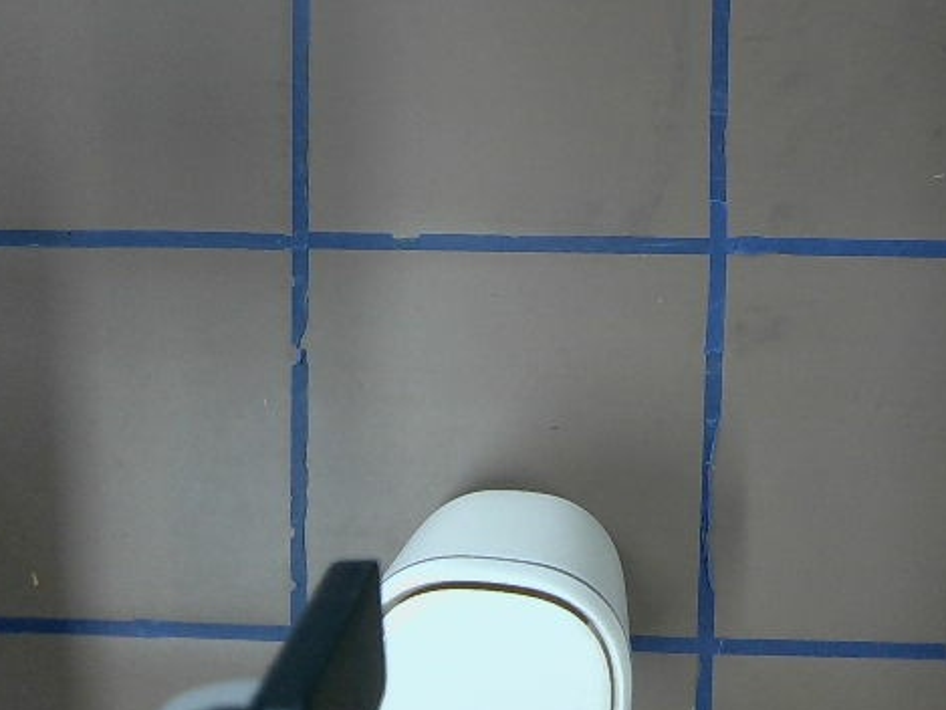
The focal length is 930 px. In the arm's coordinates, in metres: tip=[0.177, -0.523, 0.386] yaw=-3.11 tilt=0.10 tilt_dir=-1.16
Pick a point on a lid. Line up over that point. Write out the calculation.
Lid: at (473, 652)
Going straight down, the gripper lands at: (640, 338)
Gap right in the picture ≈ -0.078 m
Gap up in the picture ≈ -0.127 m
Picture right, in the arm's axes = (cos(yaw), sin(yaw)) = (cos(-3.11), sin(-3.11)) = (-1.000, -0.032)
Picture up, in the arm's axes = (-sin(yaw), cos(yaw)) = (0.032, -1.000)
Move = gap right × picture right + gap up × picture up = -0.078 × (-1.000, -0.032) + (-0.127) × (0.032, -1.000) = (0.074, 0.129) m
New position = tip + move = (0.177, -0.523) + (0.074, 0.129) = (0.251, -0.394) m
Distance to move = √(0.074² + 0.129²) = 0.149 m
Lined up before the move (within 0.02 m)? 0.149 ≥ 0.02, so no
